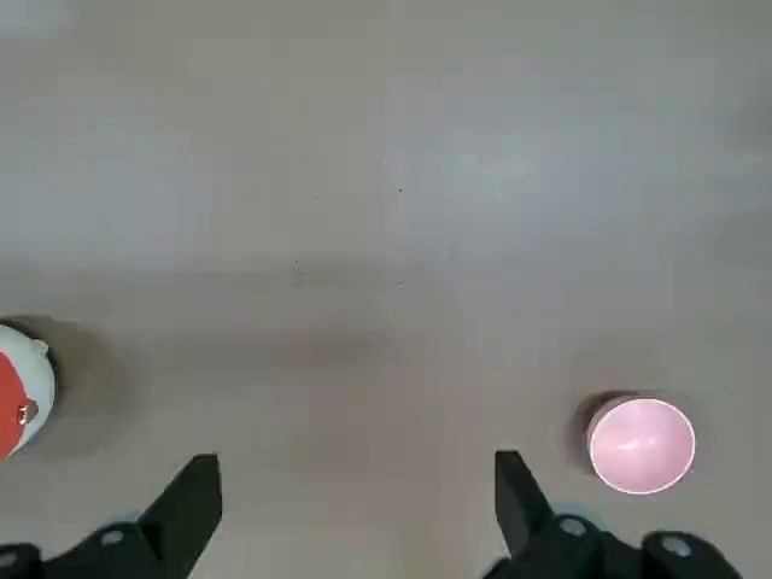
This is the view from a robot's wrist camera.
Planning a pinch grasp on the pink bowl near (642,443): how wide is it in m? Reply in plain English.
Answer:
0.123 meters or so.
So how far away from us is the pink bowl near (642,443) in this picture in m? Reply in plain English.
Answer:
0.585 meters or so.
